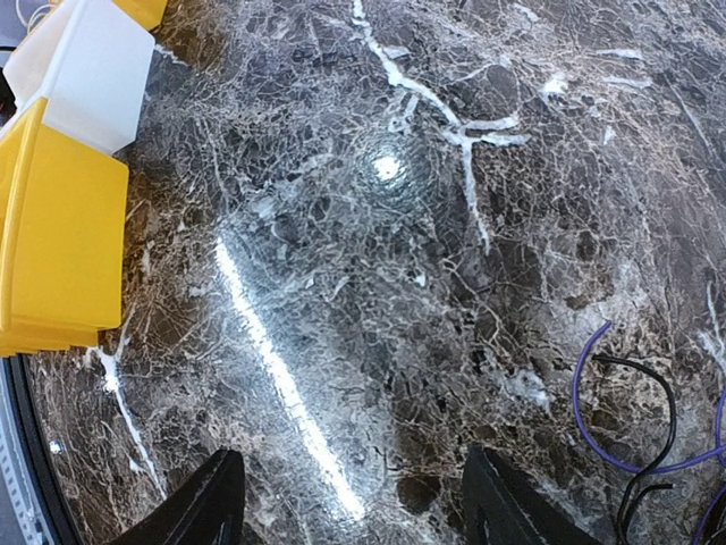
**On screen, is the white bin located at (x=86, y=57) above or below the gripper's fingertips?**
Above.

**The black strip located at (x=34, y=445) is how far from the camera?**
Roughly 21.4 cm.

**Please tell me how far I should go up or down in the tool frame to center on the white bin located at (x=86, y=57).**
Up by 13.1 cm.

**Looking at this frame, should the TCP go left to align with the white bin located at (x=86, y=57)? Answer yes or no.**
Yes.

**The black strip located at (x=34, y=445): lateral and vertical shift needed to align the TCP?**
Left by 25.1 cm; down by 12.8 cm.

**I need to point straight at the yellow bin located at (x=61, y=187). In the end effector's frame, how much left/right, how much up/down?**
Left by 15.0 cm; up by 5.9 cm.

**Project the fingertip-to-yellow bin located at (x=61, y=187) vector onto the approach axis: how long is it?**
Roughly 9.9 cm.

